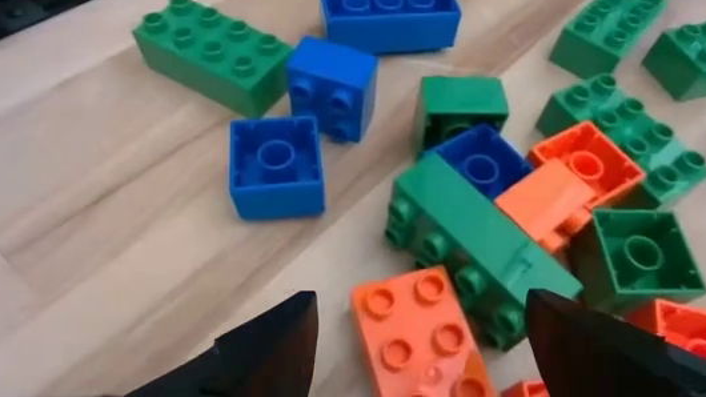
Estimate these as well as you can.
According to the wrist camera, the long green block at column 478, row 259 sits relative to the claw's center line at 0.003 meters up.
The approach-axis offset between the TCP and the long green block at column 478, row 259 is 0.023 meters.
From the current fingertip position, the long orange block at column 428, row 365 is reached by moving 0.002 meters to the right, 0.022 meters down and 0.005 meters forward.
